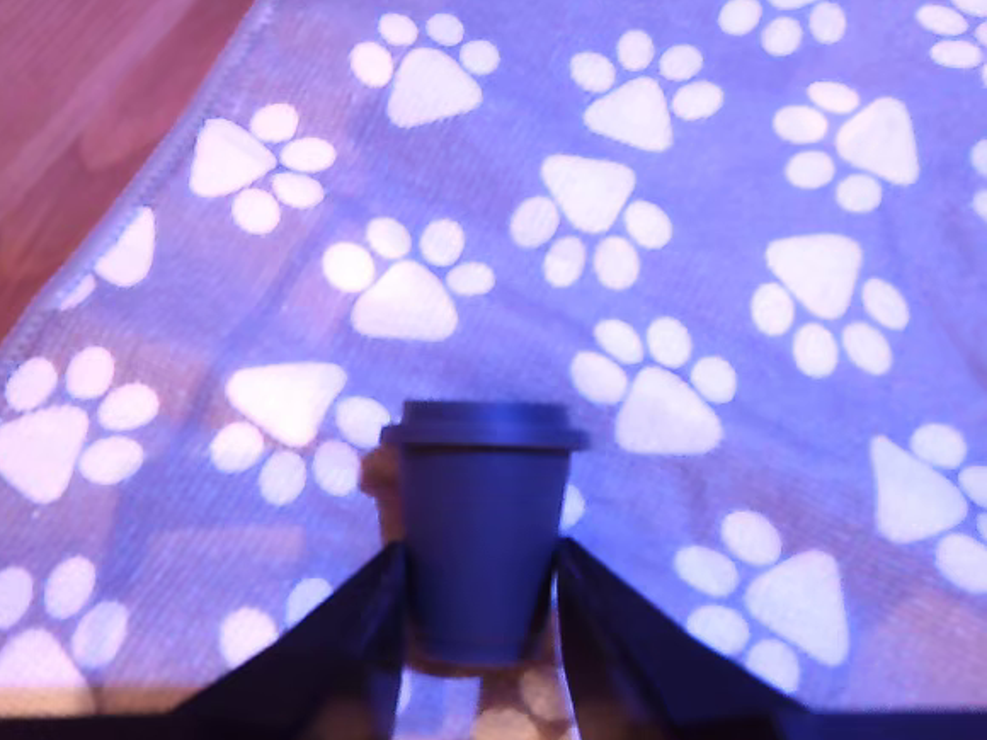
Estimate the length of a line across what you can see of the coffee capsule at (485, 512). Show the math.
Actual size ≈ 4.1 cm
Edges: (485, 402), (485, 666)
Size in pixels = 666 − 402 = 264 px
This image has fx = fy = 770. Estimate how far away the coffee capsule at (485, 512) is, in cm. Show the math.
Distance from the camera = focal length × actual size ÷ size in pixels = 770 × 4.1 ÷ 264 = 12.0 cm
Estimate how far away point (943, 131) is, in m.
0.170
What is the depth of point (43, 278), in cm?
16.4
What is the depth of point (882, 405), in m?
0.151
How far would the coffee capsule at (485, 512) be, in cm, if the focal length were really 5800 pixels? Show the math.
Distance from the camera = focal length × actual size ÷ size in pixels = 5800 × 4.1 ÷ 264 = 90.1 cm
